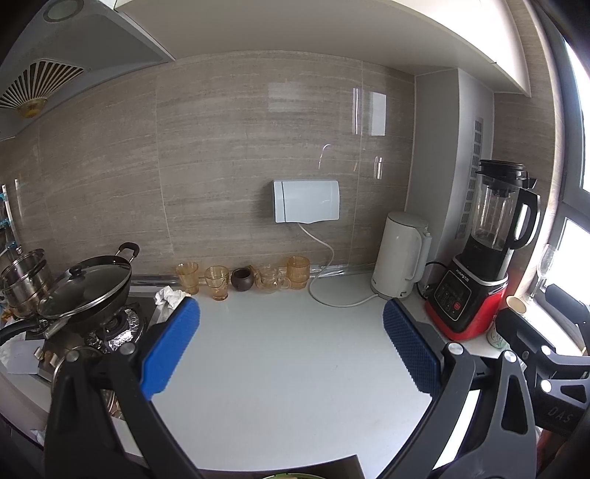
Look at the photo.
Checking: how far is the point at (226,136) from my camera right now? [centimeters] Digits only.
54.8
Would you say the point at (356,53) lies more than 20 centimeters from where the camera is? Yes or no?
yes
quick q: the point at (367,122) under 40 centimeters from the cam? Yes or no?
no
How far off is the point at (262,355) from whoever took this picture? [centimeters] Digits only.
47.4
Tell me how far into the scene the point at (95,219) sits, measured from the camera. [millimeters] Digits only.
559
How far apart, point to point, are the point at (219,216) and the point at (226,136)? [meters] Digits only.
0.230
